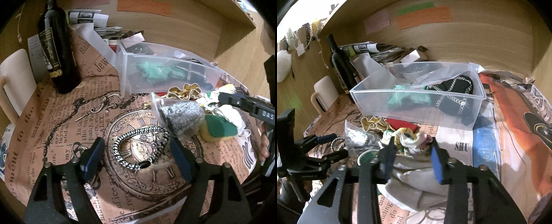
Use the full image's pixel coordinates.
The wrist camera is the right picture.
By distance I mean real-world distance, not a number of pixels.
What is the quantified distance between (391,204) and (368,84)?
0.854ft

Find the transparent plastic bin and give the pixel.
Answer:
(418, 96)

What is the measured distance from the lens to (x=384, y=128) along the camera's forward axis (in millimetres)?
166

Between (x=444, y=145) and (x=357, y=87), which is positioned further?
(x=357, y=87)

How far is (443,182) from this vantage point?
0.061m

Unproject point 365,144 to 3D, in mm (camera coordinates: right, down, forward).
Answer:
(-74, 49, 146)

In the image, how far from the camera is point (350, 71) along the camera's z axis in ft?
1.006

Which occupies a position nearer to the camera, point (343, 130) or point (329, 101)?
point (343, 130)

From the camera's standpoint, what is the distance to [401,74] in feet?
1.142

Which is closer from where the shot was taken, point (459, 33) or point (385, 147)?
point (385, 147)

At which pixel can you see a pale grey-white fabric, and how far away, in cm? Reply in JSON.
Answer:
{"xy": [415, 183], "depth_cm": 9.0}

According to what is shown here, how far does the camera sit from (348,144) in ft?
0.508

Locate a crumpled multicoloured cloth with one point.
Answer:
[410,138]

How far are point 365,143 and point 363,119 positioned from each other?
0.052 m

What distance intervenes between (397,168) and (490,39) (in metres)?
0.420

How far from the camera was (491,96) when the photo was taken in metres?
0.226

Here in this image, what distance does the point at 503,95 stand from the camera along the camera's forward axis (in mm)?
220

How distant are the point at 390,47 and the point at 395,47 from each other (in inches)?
1.11

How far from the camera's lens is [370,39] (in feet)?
1.311

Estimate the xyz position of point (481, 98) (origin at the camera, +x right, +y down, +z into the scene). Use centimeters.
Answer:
(8.9, -1.8, 12.1)
